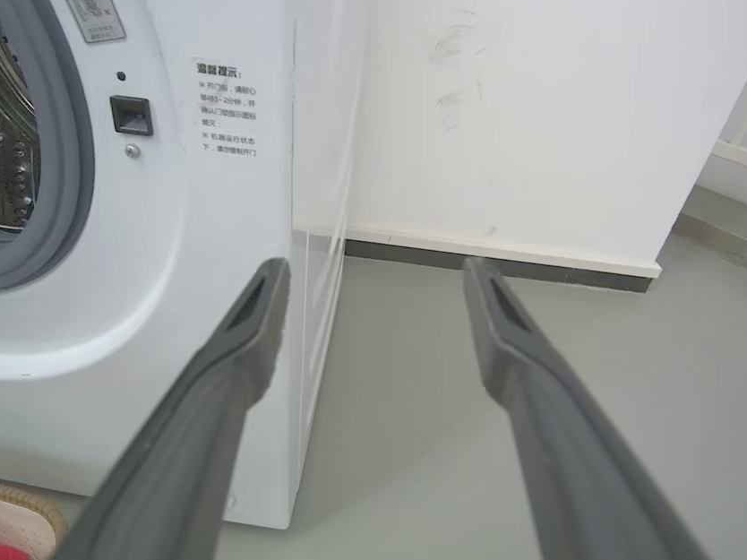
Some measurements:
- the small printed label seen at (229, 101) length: 47mm.
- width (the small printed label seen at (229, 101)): 33mm.
